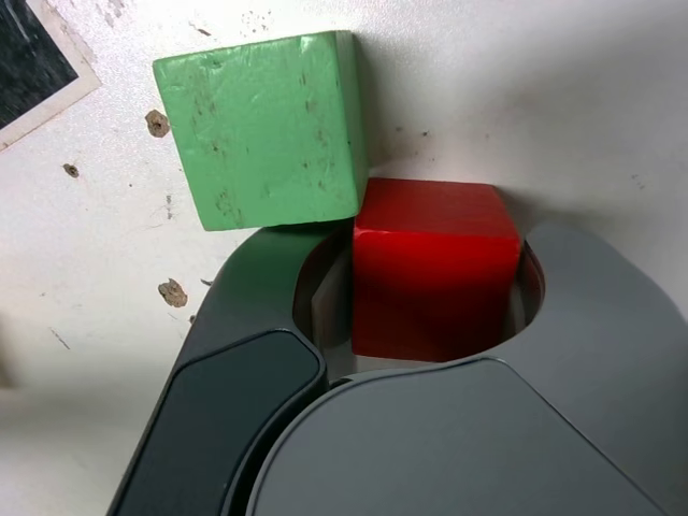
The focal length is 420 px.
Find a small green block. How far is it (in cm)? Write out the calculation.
Location: (266, 123)
Edge pixels: (251, 44), (276, 223)
Size in pixels = sqrt((276 - 251)**2 + (223 - 44)**2) = 181 px
Actual size ~ 3.8 cm
Distance = focal length * actual size / size in pixels = 420 * 3.8 / 181 = 8.8 cm
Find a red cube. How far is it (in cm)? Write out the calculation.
Location: (438, 242)
Edge pixels: (354, 267), (514, 275)
Size in pixels = sqrt((514 - 354)**2 + (275 - 267)**2) = 160 px
Actual size ~ 3.7 cm
Distance = focal length * actual size / size in pixels = 420 * 3.7 / 160 = 9.7 cm
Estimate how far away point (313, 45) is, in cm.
8.3
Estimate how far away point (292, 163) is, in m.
0.094
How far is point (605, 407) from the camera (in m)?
0.057
